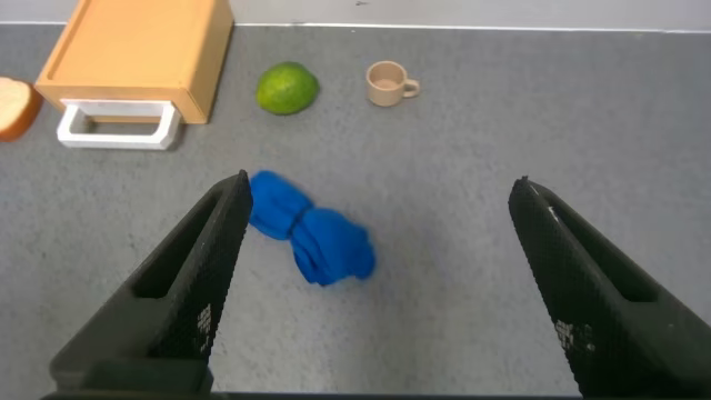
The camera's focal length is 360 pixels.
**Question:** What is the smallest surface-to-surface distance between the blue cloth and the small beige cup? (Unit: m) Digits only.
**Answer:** 0.18

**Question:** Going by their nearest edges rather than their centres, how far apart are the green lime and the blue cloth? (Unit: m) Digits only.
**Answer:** 0.11

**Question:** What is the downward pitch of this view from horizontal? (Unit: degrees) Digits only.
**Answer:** 65

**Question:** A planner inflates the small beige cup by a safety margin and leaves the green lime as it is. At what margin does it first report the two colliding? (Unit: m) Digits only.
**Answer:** 0.07

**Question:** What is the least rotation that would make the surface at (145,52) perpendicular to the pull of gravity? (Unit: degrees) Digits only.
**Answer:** 1

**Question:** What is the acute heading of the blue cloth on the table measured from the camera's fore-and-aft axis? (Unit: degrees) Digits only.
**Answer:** 54

